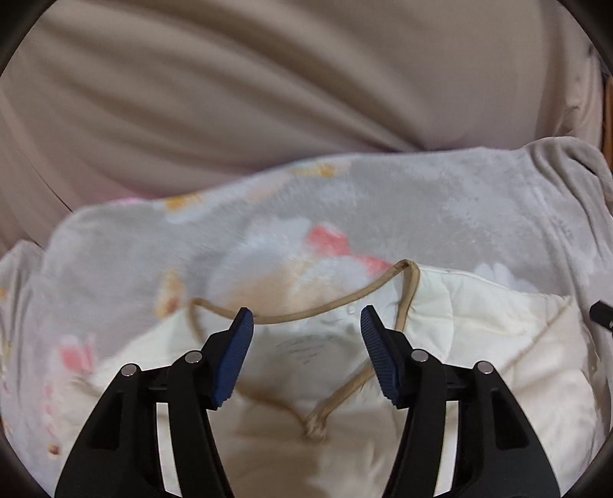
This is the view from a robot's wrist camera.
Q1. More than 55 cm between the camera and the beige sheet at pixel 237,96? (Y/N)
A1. N

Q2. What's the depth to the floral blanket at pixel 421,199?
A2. 22.8 cm

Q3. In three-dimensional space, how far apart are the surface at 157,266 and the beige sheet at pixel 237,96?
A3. 22.9 cm

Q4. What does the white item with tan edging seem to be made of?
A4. It seems to be made of soft fabric.

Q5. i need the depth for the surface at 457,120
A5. 28.4 cm

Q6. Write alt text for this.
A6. Black gripper fingers in front of a crumpled white cloth with tan trim on grey floral fabric.

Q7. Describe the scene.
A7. A white garment or cloth with tan trim lies crumpled on a grey fabric with a soft pink and yellow floral pattern. Plain beige fabric is draped across the background. Two black gripper fingers reach in from the bottom, and the corners of the view are dark.

